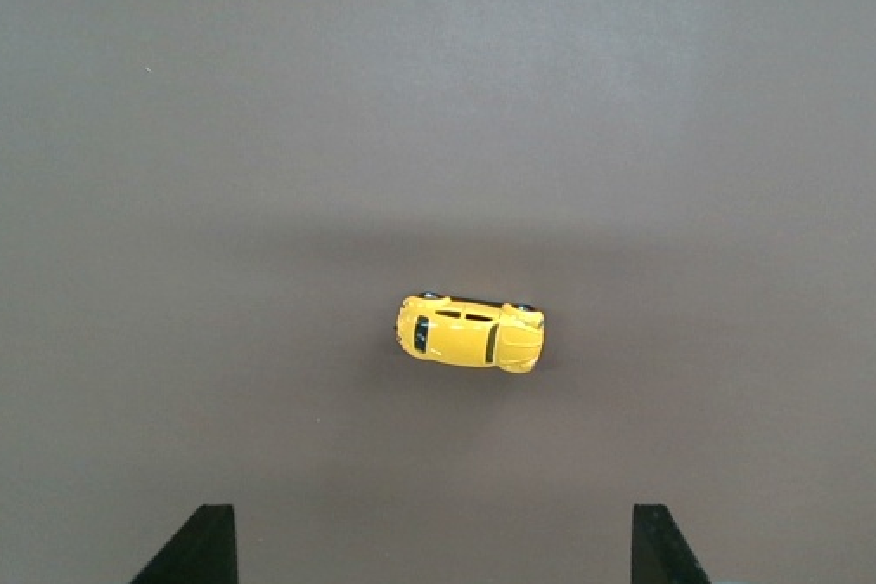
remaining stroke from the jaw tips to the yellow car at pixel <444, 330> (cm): 29.9
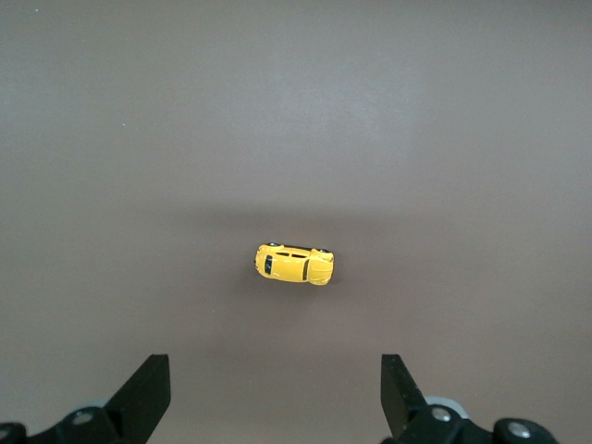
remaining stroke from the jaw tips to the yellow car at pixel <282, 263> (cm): 30.2
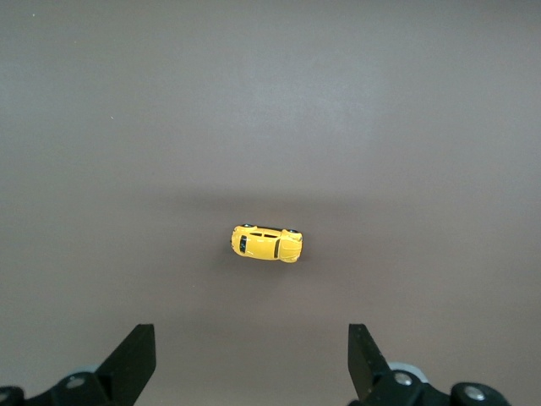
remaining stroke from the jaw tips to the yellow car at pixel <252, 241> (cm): 30.6
